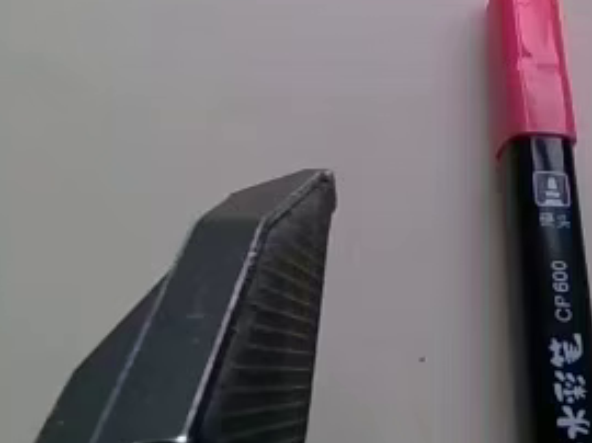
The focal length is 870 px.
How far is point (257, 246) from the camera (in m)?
0.073
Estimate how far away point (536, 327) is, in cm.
12.2
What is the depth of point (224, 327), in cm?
6.5
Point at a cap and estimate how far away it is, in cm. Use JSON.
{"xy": [525, 49], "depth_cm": 14.2}
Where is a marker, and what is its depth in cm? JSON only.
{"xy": [564, 356], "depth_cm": 11.9}
